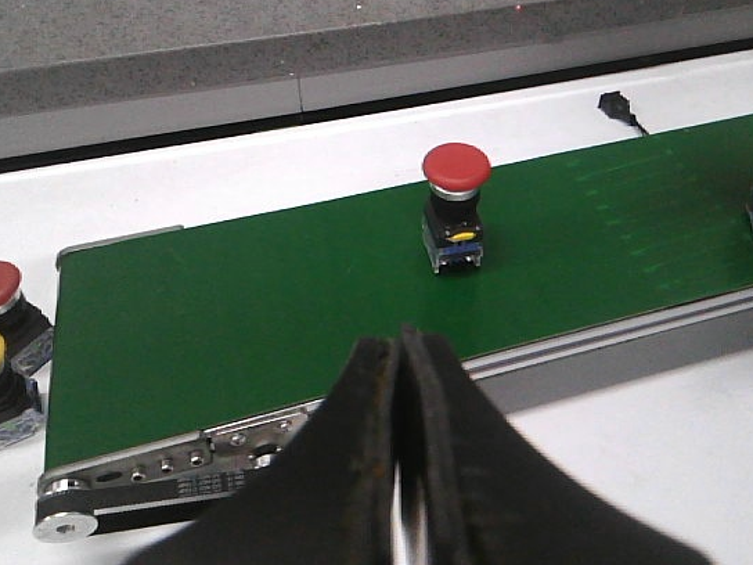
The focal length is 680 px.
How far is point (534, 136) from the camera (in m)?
0.628
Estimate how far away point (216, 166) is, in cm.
60.0
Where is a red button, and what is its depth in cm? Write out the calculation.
Pixel: (454, 166)
Edges: (422, 167), (490, 167)
Apparent size = 490 - 422 = 68 px
Actual size ≈ 3.7 cm
Depth = focal length * actual size / apparent size = 680 * 3.7 / 68 = 37.0 cm
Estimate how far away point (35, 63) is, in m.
0.544
